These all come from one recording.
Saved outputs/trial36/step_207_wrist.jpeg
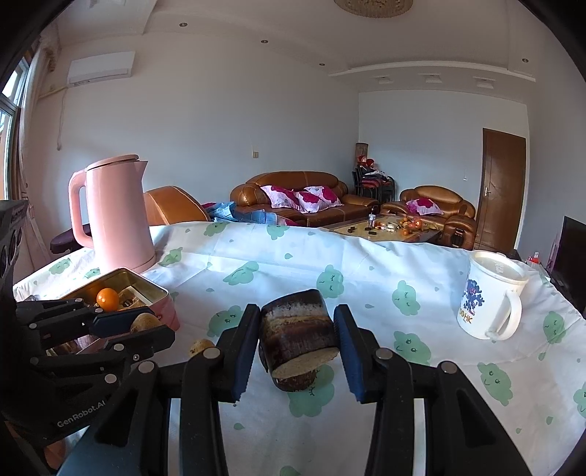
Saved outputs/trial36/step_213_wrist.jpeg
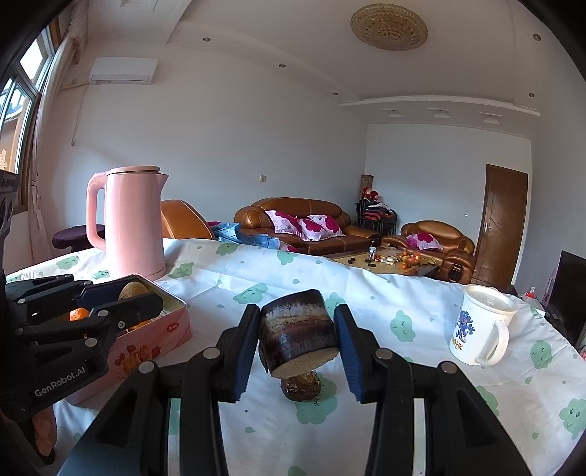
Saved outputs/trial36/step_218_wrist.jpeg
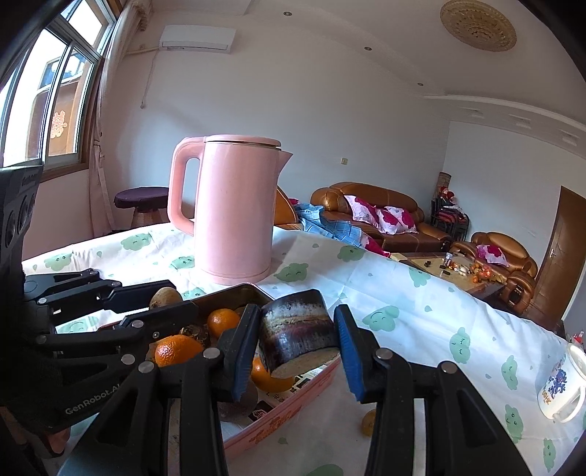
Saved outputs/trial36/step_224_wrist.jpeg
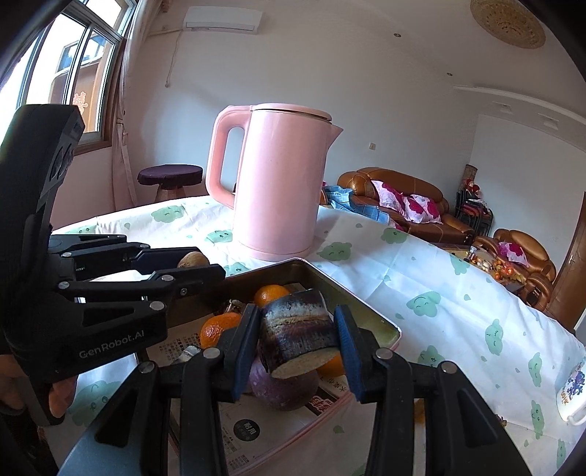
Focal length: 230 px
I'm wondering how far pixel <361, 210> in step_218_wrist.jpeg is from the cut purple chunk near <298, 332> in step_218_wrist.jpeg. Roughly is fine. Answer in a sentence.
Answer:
Going straight from the cut purple chunk near <298, 332> in step_218_wrist.jpeg to pixel <361, 210> in step_218_wrist.jpeg covers 2.4m.
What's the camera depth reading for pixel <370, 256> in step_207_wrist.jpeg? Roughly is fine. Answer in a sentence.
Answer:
The depth at pixel <370, 256> in step_207_wrist.jpeg is 0.4m.
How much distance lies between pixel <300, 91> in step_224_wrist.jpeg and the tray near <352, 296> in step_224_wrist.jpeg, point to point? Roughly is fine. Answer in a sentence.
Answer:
The 3D distance between pixel <300, 91> in step_224_wrist.jpeg and the tray near <352, 296> in step_224_wrist.jpeg comes to 2.5m.
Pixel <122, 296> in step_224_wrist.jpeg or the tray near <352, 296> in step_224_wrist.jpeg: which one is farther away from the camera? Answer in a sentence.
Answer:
Of the two, pixel <122, 296> in step_224_wrist.jpeg and the tray near <352, 296> in step_224_wrist.jpeg, the farther is the tray near <352, 296> in step_224_wrist.jpeg.
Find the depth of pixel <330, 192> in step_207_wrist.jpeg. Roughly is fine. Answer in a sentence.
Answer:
The camera sees pixel <330, 192> in step_207_wrist.jpeg at a depth of 3.2m.
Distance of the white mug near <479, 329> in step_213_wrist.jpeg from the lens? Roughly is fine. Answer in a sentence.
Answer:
The distance between the lens and the white mug near <479, 329> in step_213_wrist.jpeg is 0.2m.
